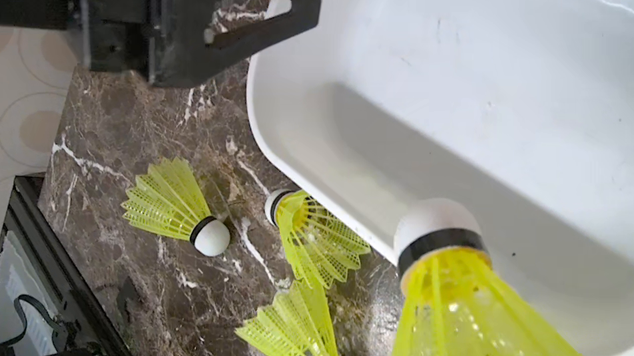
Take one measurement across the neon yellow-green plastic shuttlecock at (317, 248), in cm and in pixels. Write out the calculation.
True span ≈ 7.3 cm
Edge pixels: (266, 203), (347, 275)
Span in the image = √((347 - 266)² + (275 - 203)²) = 108 px
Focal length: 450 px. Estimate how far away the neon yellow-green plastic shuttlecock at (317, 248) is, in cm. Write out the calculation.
Depth = focal length · true span / span in the image = 450 · 7.3 / 108 = 30.4 cm
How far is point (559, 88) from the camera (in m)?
0.233
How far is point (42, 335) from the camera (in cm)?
49.6
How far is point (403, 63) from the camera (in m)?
0.283
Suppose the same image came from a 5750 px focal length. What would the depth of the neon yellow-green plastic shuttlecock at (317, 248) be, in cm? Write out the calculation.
Depth = focal length · true span / span in the image = 5750 · 7.3 / 108 = 388.7 cm
